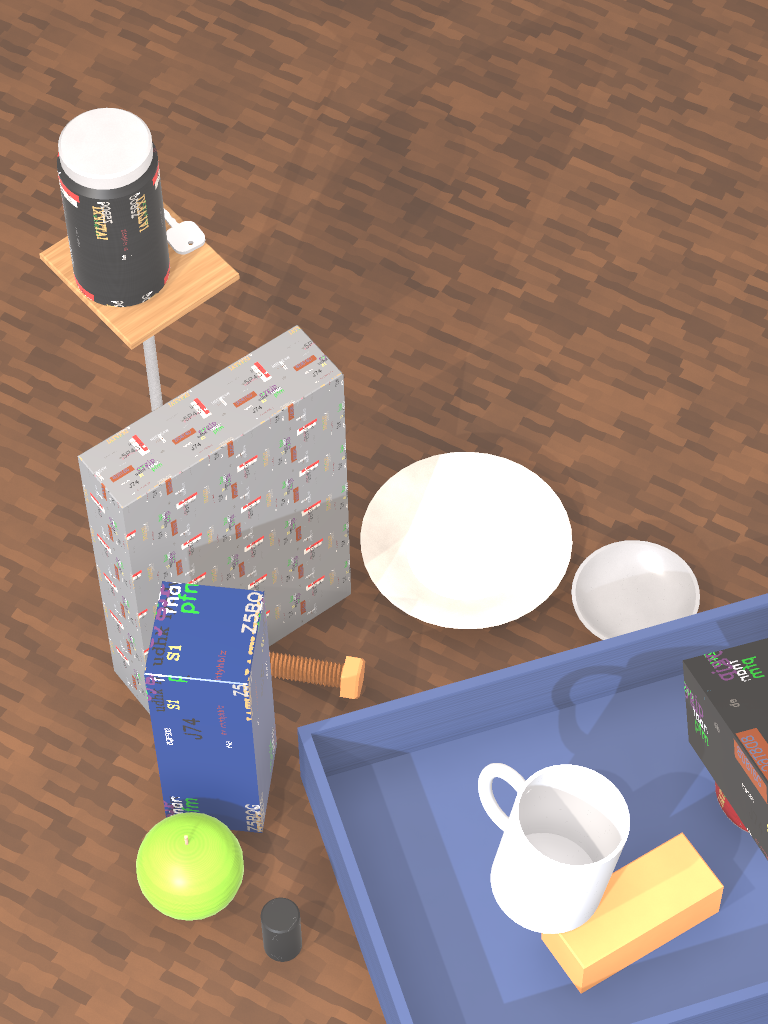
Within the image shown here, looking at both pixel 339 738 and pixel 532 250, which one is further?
pixel 532 250

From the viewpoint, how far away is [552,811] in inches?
80.49

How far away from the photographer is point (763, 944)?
6.822 ft

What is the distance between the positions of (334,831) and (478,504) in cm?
35.2

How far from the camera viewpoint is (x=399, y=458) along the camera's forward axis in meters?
2.322

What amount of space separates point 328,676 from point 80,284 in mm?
358

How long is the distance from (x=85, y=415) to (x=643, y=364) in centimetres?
45.8

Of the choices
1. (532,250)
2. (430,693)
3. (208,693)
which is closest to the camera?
(208,693)

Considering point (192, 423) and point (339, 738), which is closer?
point (192, 423)

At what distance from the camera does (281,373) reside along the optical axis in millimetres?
2010

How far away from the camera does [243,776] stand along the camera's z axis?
2.065 meters

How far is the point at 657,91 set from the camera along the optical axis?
2537 millimetres

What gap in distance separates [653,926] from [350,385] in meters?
0.555

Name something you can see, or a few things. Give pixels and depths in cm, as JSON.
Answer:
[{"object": "bowl", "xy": [633, 588], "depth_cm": 224.7}, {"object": "mug", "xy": [563, 832], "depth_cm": 206.7}]

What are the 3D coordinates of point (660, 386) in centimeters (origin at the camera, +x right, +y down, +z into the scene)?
(22.6, -10.3, 235.9)

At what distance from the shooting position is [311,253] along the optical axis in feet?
8.004

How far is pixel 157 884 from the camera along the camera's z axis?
6.729 feet

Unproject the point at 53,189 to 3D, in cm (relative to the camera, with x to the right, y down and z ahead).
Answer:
(-28.4, -27.7, 248.1)
